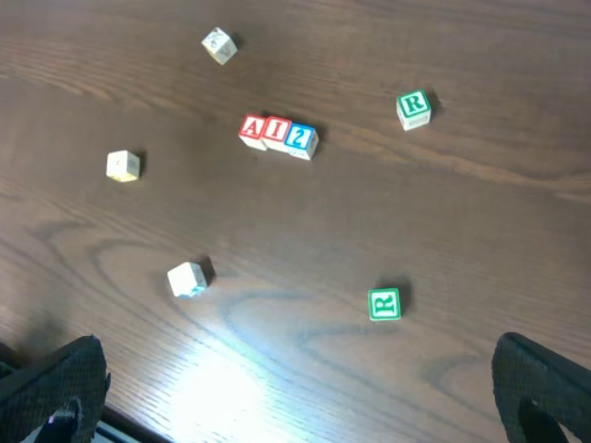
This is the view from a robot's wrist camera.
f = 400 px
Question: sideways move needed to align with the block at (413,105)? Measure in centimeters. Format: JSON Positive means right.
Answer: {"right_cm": 13.0}

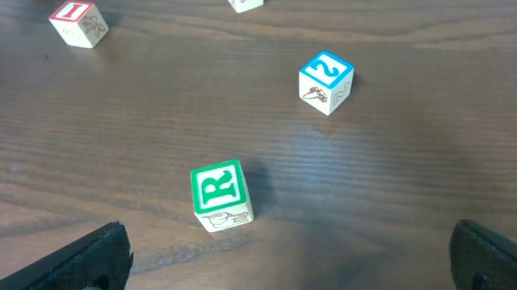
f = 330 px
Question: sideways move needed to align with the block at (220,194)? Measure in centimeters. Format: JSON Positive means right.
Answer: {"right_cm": -3.6}

